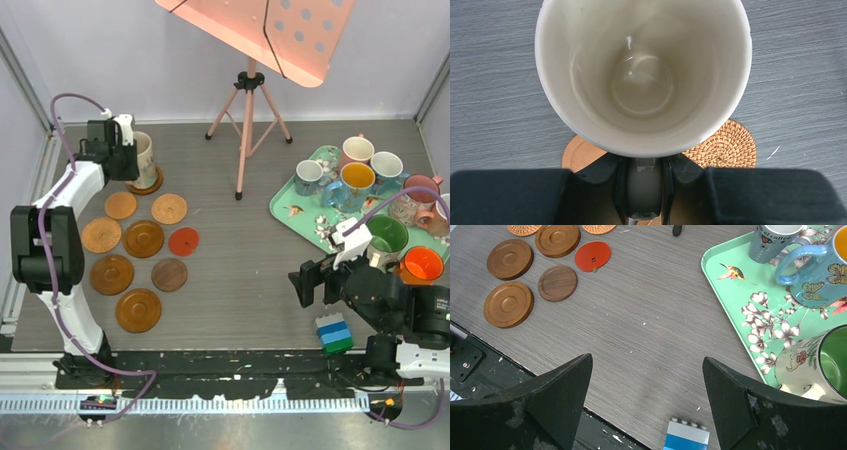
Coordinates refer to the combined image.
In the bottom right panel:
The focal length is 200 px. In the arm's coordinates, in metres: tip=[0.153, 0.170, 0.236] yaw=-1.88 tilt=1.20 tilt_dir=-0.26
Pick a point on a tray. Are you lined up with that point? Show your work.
Tray: pixel (749, 305)
Where the gripper would land, going straight down: (661, 386)
Error right in the picture ~ 0.172 m
Error up in the picture ~ 0.152 m
Picture right, in the arm's axes = (cos(yaw), sin(yaw)) = (cos(-1.88), sin(-1.88)) = (-0.304, -0.953)
Picture up, in the arm's axes = (-sin(yaw), cos(yaw)) = (0.953, -0.304)
Move = error right * picture right + error up * picture up = 0.172 * (-0.304, -0.953) + 0.152 * (0.953, -0.304) = (0.093, -0.210) m
New position = tip + move = (0.153, 0.170) + (0.093, -0.210) = (0.246, -0.040) m
Distance to move = sqrt(0.093**2 + (-0.210)**2) = 0.230 m
Lined up (within 0.02 m)? 0.230 >= 0.02, so no
